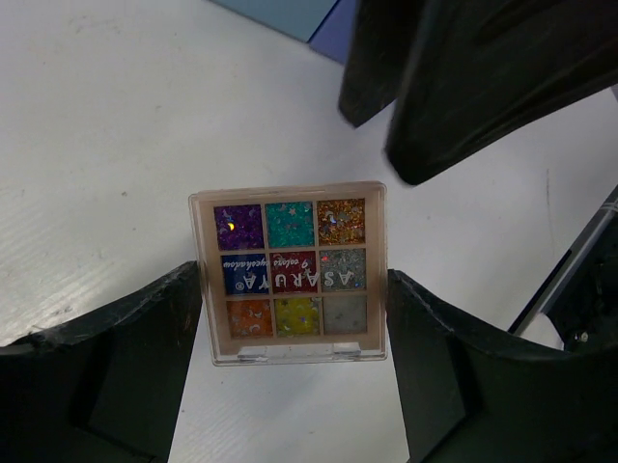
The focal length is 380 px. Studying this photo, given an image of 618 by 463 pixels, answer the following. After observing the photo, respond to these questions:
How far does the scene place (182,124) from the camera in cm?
25.8

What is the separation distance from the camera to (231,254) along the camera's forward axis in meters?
0.142

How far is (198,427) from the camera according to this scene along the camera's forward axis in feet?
0.763

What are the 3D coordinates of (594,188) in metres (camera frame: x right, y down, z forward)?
(0.352, -0.057, 0.463)

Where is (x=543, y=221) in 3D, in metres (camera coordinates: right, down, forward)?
(0.255, -0.015, 0.410)

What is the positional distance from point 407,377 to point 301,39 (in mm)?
278

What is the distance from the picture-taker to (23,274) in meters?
0.207

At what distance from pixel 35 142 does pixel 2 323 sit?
0.103m

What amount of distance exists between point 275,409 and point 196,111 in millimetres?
212

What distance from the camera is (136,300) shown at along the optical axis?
104 mm

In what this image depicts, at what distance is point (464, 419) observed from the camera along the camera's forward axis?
72 millimetres

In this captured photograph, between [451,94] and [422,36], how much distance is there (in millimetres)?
15

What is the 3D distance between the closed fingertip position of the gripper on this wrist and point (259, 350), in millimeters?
33

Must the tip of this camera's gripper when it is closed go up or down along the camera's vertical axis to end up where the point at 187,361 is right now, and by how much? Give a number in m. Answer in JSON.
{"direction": "down", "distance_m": 0.027}

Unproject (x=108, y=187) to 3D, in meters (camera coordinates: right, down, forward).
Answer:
(-0.124, -0.029, 0.232)

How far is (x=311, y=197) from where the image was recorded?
139 mm

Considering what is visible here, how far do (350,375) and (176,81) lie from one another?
9.65 inches

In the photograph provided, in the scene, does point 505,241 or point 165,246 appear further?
point 505,241

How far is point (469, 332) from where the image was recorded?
8.4cm

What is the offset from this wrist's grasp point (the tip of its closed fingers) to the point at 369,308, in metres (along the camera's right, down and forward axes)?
(0.030, 0.012, -0.001)

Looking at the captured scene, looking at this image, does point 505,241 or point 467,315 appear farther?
point 505,241

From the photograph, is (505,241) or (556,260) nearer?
(505,241)

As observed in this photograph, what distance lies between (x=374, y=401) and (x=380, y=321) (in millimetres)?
168

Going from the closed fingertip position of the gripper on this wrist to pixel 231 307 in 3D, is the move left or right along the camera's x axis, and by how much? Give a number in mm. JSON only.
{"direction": "left", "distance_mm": 24}

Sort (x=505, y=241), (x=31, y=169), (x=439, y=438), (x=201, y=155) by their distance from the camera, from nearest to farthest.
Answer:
(x=439, y=438) → (x=31, y=169) → (x=201, y=155) → (x=505, y=241)

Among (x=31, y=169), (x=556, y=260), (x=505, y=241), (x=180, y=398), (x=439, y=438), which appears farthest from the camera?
(x=556, y=260)

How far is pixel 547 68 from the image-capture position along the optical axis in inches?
3.35
